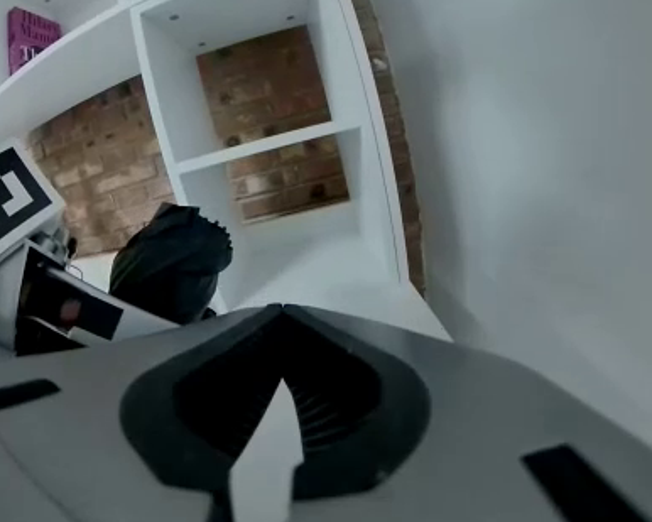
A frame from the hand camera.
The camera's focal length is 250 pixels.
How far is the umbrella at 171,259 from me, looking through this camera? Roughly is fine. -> ~16 centimetres
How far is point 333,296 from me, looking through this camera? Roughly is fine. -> ~41 centimetres
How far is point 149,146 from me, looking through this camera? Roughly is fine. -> ~52 centimetres
